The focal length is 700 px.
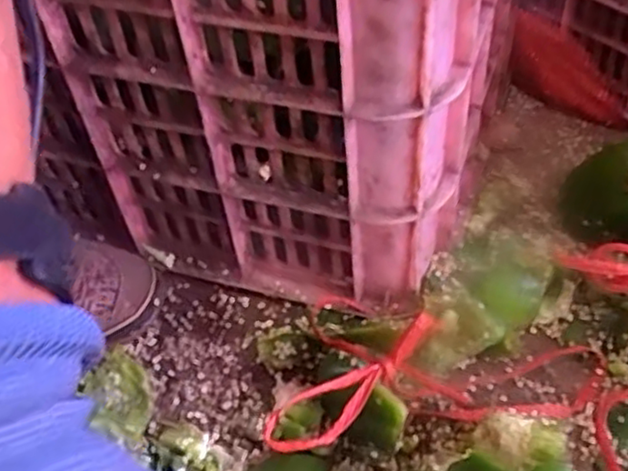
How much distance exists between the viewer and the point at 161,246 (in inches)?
20.65

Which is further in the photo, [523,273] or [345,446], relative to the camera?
[523,273]

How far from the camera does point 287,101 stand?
363mm

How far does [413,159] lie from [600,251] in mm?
151

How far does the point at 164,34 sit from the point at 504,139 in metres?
0.339

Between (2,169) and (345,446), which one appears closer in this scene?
(2,169)

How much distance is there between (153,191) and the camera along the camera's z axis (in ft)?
1.585

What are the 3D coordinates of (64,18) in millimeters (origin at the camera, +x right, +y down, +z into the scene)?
(-133, -116, 388)

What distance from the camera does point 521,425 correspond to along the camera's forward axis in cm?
35.3

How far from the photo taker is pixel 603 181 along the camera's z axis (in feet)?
1.585

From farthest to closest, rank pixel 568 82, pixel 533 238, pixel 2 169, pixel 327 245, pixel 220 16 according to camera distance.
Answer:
pixel 568 82 > pixel 533 238 > pixel 327 245 > pixel 220 16 > pixel 2 169

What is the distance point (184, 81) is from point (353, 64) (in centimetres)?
9.4

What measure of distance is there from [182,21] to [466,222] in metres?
0.265

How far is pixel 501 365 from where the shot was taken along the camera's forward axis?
442 mm

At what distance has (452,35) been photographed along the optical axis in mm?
347

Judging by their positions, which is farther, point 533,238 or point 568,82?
point 568,82

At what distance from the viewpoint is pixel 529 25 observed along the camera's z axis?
65.1 centimetres

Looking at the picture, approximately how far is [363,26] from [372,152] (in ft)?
0.237

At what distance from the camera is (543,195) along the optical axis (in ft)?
1.823

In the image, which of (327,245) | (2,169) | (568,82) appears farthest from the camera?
(568,82)

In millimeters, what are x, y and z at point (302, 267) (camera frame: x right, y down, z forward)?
(-8, 22, 487)

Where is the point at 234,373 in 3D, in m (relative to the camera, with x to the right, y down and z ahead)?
(-0.052, 0.090, 0.463)

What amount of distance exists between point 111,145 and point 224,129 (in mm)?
87
